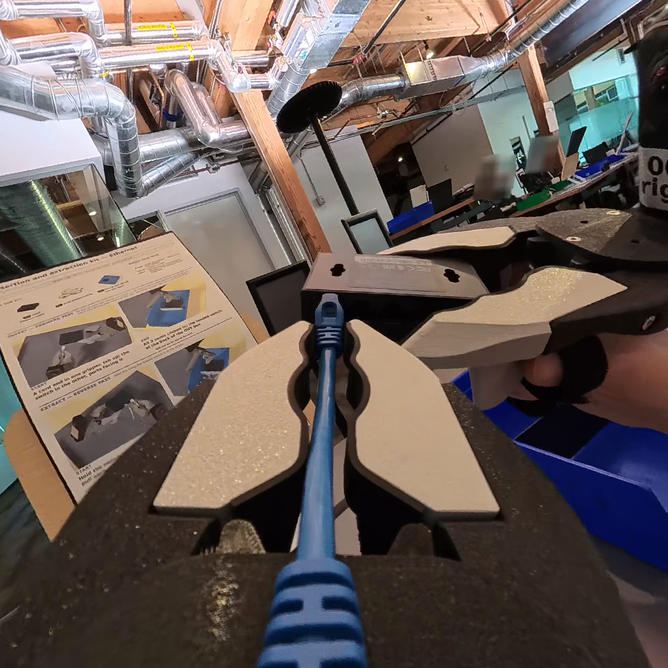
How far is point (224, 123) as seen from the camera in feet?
10.497

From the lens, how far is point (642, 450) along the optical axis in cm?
38.9

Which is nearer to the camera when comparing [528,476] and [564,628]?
[564,628]

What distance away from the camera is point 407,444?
0.076 metres

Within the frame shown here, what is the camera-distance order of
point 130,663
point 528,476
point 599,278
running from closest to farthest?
point 130,663, point 528,476, point 599,278

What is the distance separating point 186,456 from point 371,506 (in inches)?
1.60

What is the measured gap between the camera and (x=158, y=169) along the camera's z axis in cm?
333.2

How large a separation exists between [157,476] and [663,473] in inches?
19.27

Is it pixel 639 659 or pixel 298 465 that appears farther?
pixel 298 465

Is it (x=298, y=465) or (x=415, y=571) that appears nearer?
(x=415, y=571)

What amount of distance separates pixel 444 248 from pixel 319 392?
12.2 centimetres

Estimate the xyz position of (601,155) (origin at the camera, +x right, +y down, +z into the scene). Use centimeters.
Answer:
(383.4, -254.7, 501.0)

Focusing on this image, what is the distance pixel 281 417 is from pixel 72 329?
519 mm

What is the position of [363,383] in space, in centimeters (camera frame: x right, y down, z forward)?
(0.8, 1.4, 9.5)

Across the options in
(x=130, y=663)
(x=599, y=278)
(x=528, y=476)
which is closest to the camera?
(x=130, y=663)

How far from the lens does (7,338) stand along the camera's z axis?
44.4cm

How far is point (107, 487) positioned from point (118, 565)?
1.7 cm

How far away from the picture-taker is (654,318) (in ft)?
0.424

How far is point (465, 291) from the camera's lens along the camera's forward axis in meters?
0.151

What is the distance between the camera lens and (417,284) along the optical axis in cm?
15.4

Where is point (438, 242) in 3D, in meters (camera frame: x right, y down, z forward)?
(0.057, -0.050, 0.189)

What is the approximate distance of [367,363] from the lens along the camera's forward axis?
4.05 inches
